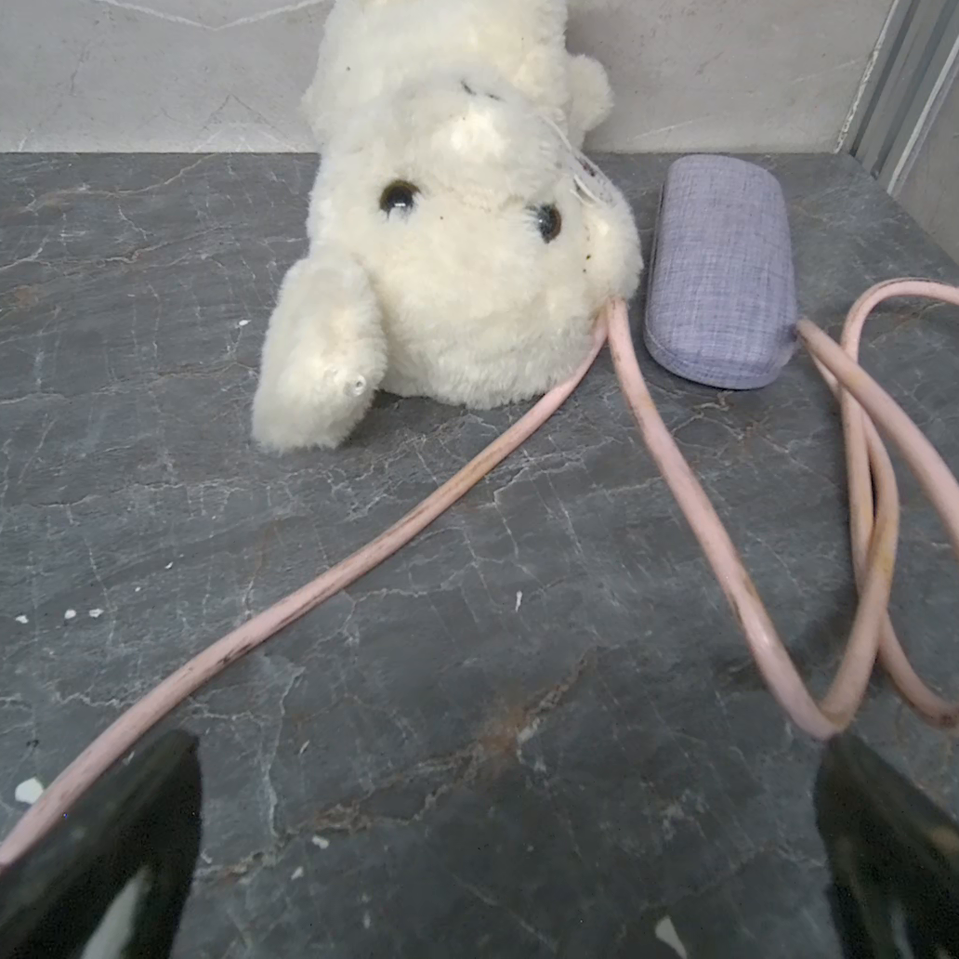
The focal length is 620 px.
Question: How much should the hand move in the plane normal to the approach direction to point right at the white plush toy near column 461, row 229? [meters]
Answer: 0.020 m left; 0.046 m up.

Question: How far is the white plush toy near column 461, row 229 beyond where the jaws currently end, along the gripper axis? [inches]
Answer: 5.3 in.

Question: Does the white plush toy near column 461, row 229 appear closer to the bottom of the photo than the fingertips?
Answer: No.

